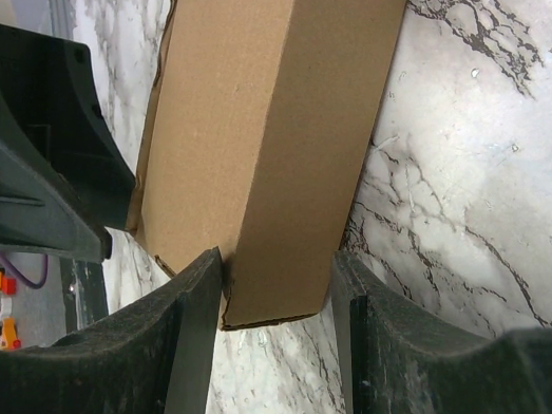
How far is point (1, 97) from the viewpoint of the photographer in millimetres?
188

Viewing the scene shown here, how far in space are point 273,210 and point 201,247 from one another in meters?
0.04

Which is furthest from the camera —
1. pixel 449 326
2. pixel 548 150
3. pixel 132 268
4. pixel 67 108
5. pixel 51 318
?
pixel 51 318

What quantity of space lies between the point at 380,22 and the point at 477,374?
14.1 centimetres

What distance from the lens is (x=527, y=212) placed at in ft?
0.40

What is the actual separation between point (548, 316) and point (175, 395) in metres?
0.10

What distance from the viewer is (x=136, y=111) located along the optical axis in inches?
14.31

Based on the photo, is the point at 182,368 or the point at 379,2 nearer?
the point at 182,368

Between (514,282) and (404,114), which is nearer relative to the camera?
(514,282)

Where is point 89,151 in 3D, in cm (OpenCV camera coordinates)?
(-10.1, -3.0, 22.9)

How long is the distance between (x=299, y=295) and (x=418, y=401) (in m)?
0.11

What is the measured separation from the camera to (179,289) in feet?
0.34

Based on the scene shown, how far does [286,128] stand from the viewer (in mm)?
141

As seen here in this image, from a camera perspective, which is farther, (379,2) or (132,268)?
(132,268)

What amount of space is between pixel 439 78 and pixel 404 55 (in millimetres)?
19

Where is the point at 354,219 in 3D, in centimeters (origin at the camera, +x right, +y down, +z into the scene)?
(3.3, 0.5, 17.4)

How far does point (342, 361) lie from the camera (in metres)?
0.12

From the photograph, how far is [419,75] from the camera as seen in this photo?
153mm

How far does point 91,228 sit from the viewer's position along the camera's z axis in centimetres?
18.7

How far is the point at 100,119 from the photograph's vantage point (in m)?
0.24

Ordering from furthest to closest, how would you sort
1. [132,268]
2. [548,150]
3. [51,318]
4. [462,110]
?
1. [51,318]
2. [132,268]
3. [462,110]
4. [548,150]

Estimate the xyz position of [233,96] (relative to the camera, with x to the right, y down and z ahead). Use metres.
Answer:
(-0.015, -0.040, 0.151)

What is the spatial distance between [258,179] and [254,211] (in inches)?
0.46
